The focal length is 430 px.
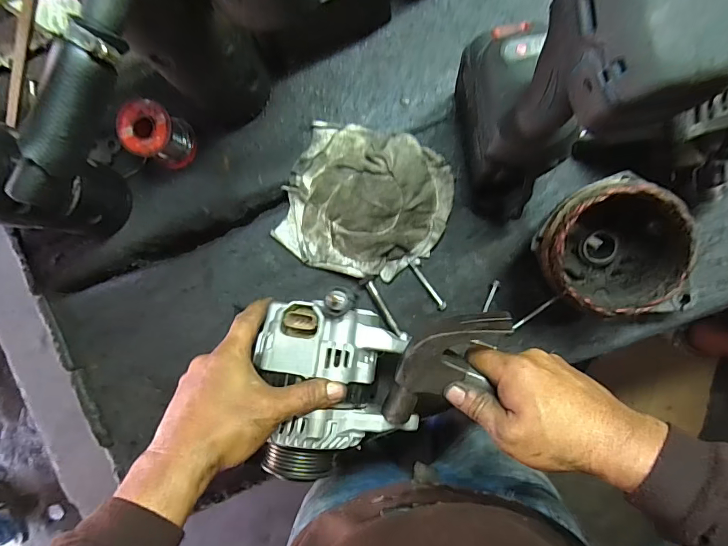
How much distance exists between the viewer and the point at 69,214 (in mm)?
410

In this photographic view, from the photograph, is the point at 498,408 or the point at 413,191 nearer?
the point at 498,408

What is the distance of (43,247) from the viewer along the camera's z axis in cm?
49.3

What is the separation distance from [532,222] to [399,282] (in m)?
0.151

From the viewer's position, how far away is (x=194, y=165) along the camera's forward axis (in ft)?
1.584

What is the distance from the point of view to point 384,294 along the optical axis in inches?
18.26

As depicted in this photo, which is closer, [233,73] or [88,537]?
[88,537]

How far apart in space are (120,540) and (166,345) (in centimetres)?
25.7

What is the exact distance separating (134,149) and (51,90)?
0.198 metres

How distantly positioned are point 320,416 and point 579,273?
0.919ft

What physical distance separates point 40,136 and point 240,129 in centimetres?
24.5

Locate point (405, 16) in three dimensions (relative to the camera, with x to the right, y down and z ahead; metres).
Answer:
(0.044, -0.256, 0.453)

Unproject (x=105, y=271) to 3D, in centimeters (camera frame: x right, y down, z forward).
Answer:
(-29.2, 0.1, 50.1)

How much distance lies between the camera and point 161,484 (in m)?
0.285

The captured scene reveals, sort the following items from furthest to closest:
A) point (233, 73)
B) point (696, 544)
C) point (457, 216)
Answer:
point (457, 216) > point (233, 73) > point (696, 544)

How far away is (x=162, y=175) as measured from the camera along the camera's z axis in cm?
48.5

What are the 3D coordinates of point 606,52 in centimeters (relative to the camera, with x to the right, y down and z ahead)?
(9.7, -8.7, 17.3)

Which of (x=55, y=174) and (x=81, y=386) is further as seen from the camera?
(x=81, y=386)

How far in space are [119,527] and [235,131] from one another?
376 millimetres

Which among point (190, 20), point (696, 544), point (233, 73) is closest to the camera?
point (696, 544)

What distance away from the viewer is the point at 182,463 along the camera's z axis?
0.972ft

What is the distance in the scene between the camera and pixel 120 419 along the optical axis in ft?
1.588

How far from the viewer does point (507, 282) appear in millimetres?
447
